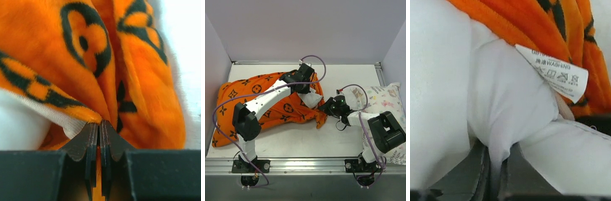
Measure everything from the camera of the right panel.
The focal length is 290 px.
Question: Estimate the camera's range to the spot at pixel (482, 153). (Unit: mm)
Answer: about 111 mm

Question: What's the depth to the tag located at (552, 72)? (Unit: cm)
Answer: about 13.8 cm

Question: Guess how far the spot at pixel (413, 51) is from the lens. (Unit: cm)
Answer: about 11.4 cm

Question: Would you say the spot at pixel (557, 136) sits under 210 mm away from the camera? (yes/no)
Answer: yes

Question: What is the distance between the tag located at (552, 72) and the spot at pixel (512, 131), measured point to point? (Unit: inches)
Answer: about 1.5 in

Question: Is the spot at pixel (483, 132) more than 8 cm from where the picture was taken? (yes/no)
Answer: yes

